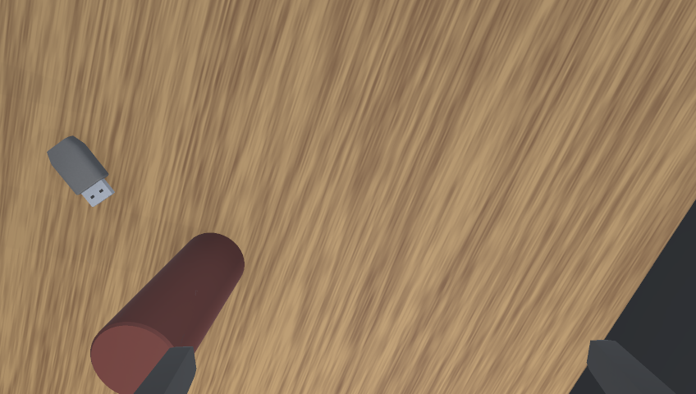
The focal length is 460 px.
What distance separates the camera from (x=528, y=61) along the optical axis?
0.209 m

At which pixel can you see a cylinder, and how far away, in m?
(167, 312), 0.174 m

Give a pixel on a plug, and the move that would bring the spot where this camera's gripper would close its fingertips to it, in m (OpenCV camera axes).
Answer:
(80, 170), offset (-0.145, -0.056, 0.104)

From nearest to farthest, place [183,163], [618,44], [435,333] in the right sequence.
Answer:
1. [618,44]
2. [183,163]
3. [435,333]

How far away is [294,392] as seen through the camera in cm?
27.3

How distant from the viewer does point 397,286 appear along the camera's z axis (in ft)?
0.811

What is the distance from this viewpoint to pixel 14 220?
0.250 meters

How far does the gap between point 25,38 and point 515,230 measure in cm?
25.8

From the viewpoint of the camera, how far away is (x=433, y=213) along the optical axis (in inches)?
9.19

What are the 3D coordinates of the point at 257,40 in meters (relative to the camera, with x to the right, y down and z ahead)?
(-0.042, -0.073, 0.213)

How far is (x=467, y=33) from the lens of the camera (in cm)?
20.7

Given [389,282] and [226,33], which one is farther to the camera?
[389,282]

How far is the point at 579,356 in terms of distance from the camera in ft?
0.830

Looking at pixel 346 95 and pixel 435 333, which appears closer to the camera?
pixel 346 95

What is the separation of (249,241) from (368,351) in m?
0.092

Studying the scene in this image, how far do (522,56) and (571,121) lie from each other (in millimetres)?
39

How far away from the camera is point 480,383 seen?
0.861ft

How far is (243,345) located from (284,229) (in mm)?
78

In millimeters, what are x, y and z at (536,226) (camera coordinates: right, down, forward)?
(95, 15, 232)
